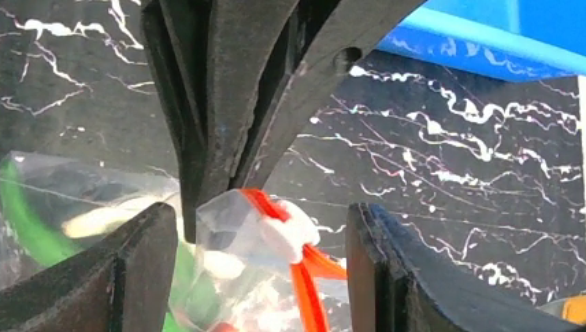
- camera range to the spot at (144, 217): 133 millimetres
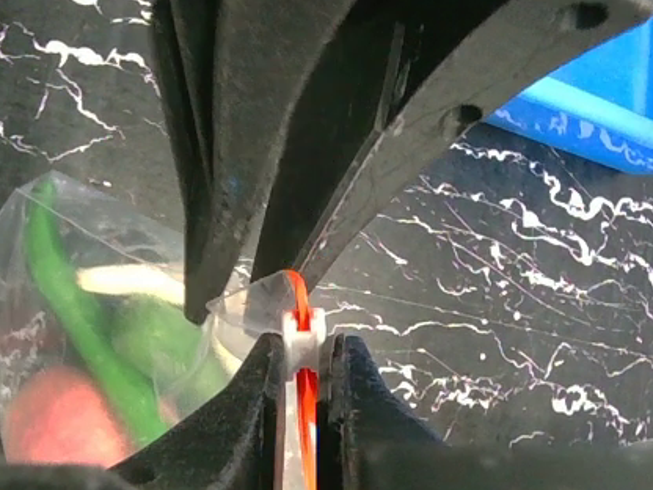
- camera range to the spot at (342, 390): 111 millimetres
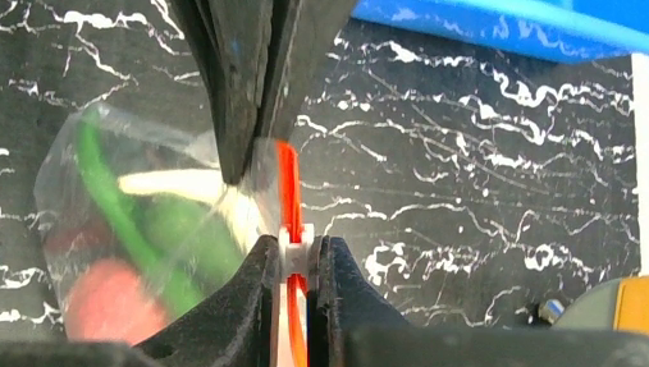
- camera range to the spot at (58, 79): 353 millimetres
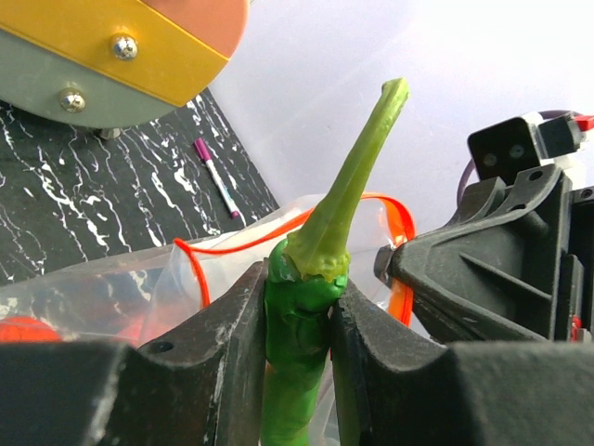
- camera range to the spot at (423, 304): 166 millimetres
